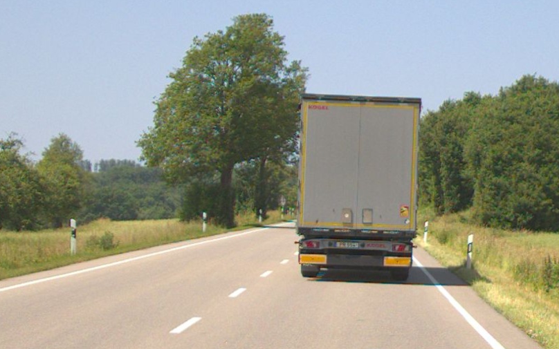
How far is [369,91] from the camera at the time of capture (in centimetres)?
4968

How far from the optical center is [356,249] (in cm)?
5068

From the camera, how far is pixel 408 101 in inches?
1958

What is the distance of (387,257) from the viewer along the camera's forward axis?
49793 millimetres

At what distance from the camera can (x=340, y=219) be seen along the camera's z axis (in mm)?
49546

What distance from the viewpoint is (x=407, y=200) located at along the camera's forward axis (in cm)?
4967
